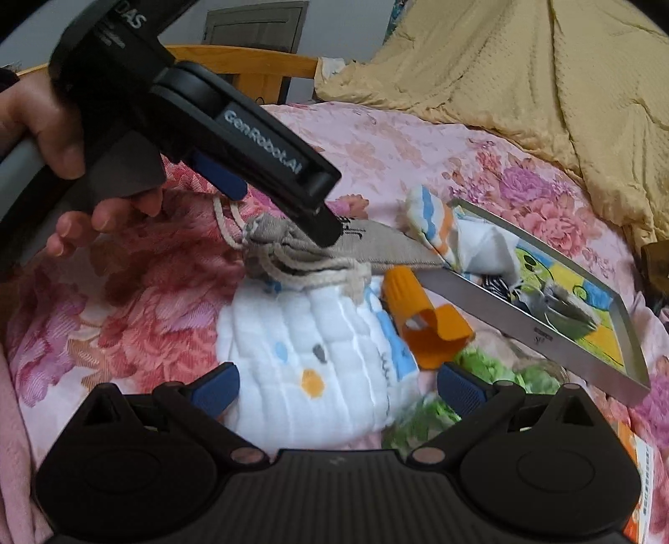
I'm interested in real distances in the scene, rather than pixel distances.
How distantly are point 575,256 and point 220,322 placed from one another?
601mm

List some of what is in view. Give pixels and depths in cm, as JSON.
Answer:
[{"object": "orange cup", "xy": [422, 322], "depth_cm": 18.4}, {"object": "white quilted cloth", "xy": [309, 352], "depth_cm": 16.5}]

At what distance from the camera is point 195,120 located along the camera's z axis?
87 millimetres

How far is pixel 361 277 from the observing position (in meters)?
0.188

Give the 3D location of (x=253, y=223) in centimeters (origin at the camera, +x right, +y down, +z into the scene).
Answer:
(-5.7, -4.5, 19.7)

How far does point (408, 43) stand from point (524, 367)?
1078mm

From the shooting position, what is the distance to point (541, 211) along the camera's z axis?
0.514 m

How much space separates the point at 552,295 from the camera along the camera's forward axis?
0.277 meters

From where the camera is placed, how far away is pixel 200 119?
0.287 feet

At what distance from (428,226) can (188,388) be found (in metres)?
0.245

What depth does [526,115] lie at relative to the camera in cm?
56.6

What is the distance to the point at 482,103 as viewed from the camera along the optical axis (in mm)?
611

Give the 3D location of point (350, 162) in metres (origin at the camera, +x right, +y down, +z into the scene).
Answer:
(0.016, -0.172, 0.392)

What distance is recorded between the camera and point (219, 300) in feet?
0.681

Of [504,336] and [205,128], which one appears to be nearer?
[205,128]

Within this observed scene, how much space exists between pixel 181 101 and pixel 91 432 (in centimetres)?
10.3

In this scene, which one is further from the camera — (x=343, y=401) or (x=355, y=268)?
(x=355, y=268)

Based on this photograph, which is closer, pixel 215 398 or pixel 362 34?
pixel 215 398
